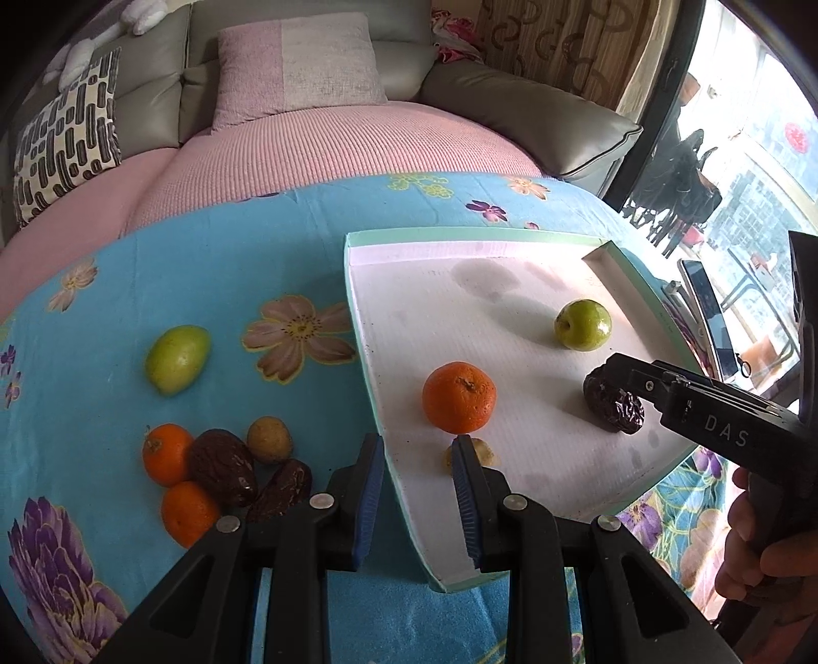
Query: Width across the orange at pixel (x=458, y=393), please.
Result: approx. 38 millimeters
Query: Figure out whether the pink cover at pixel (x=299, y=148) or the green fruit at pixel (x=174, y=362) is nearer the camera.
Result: the green fruit
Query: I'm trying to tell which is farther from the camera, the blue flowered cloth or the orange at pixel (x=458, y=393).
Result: the blue flowered cloth
